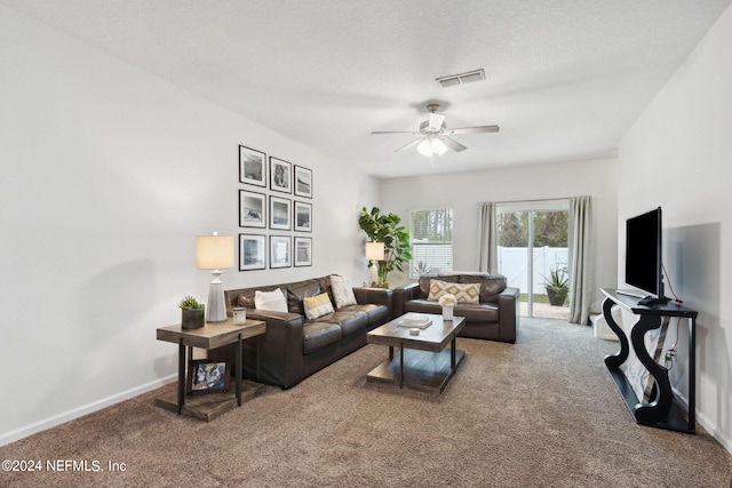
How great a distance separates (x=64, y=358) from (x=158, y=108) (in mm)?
2120

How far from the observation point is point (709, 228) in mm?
2443

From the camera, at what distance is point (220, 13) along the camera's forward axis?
2.28 metres

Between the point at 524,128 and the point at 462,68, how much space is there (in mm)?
1863

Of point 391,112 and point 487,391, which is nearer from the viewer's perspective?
point 487,391

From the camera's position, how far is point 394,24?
2.38m

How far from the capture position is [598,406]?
9.16ft

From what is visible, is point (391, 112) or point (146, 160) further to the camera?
point (391, 112)

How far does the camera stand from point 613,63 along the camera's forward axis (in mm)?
2859

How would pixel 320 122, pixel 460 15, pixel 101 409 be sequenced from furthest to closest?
pixel 320 122 → pixel 101 409 → pixel 460 15

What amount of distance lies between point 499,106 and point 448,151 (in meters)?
1.70

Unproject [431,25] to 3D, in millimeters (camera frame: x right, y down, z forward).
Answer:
(441, -1464, 2389)

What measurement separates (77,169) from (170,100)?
3.51ft

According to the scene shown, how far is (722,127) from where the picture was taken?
7.53ft

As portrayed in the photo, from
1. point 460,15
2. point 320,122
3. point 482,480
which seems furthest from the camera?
point 320,122

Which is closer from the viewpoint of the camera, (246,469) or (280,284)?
(246,469)

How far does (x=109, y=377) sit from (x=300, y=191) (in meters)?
3.03

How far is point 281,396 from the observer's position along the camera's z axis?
297 cm

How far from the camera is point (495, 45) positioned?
8.52 feet

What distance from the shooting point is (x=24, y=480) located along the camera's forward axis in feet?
6.19

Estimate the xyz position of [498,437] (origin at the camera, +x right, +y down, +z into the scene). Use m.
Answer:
(0.86, 1.26, 2.32)

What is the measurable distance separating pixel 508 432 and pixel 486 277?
10.8ft

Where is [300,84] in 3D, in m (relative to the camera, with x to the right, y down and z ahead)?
(-0.60, -1.45, 3.24)
